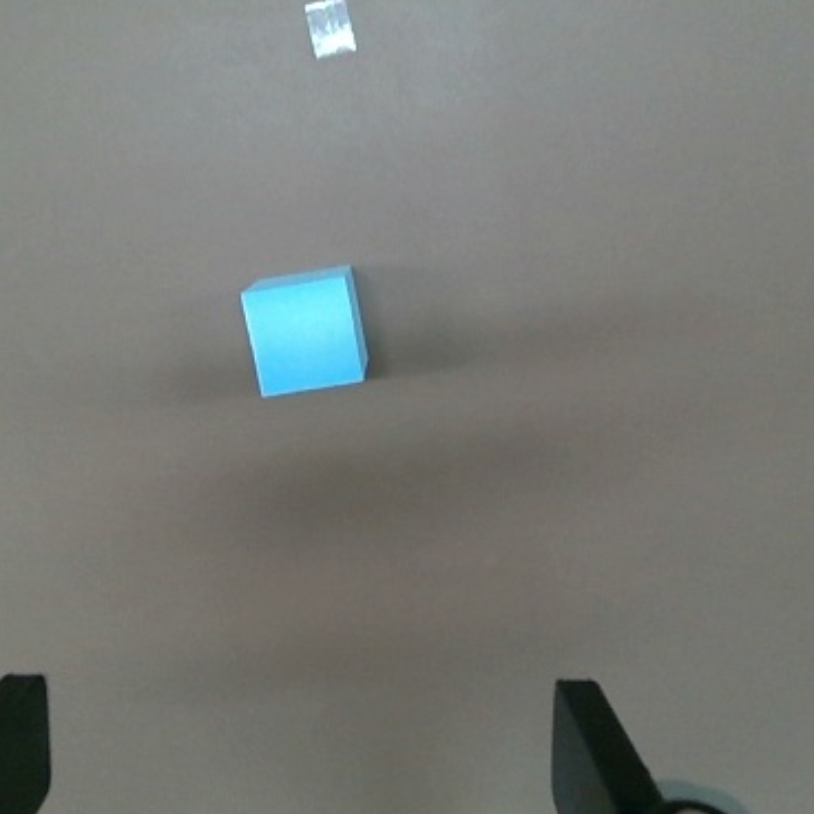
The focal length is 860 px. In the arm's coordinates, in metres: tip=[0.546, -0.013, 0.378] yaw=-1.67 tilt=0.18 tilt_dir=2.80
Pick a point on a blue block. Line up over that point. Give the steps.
Blue block: at (304, 330)
Going straight down, the gripper lands at: (367, 318)
Gap right in the picture ≈ -0.033 m
Gap up in the picture ≈ 0.002 m
Picture right, in the arm's axes = (cos(yaw), sin(yaw)) = (cos(-1.67), sin(-1.67)) = (-0.099, -0.995)
Picture up, in the arm's axes = (-sin(yaw), cos(yaw)) = (0.995, -0.099)
Move = gap right × picture right + gap up × picture up = -0.033 × (-0.099, -0.995) + 0.002 × (0.995, -0.099) = (0.005, 0.033) m
Goal = tip + move = (0.546, -0.013) + (0.005, 0.033) = (0.551, 0.020) m
Distance to move = √(0.005² + 0.033²) = 0.033 m
Lined up before moving (within 0.02 m)? 0.033 ≥ 0.02, so no
